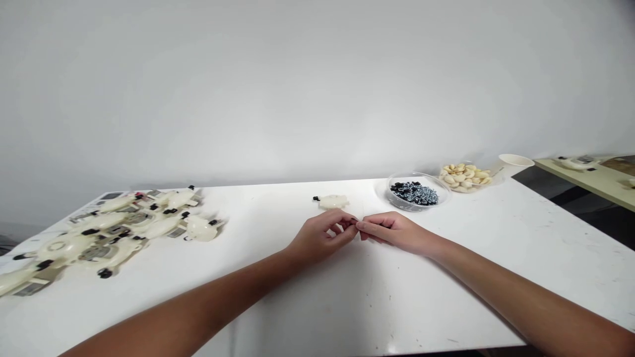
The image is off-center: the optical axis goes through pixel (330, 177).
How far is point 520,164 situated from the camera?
401mm

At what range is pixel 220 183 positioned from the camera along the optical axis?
517 millimetres

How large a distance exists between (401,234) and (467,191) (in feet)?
0.969

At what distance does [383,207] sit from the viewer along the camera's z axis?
1.240 ft

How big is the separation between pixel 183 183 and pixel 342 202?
22.11 inches

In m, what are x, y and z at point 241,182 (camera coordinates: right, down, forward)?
(-0.293, 0.023, 0.513)

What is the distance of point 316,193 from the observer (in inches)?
16.94

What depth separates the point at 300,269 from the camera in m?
0.245

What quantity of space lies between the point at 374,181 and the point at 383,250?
0.241 metres

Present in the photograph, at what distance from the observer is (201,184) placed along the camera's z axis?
523 mm

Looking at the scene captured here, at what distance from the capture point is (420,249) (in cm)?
23.7

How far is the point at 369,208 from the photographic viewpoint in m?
0.379

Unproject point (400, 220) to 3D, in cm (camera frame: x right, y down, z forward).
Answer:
(11.9, 9.9, 26.4)

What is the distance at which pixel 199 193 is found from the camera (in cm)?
44.0

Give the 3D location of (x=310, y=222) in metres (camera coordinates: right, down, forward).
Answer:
(-0.035, 0.102, 0.264)
